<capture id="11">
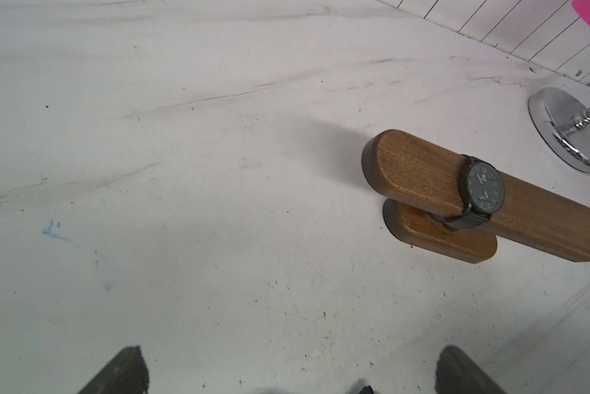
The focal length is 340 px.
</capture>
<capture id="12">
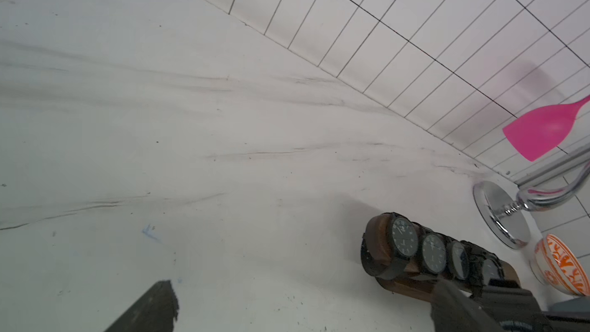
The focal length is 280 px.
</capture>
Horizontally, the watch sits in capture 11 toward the right.
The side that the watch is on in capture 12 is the right.
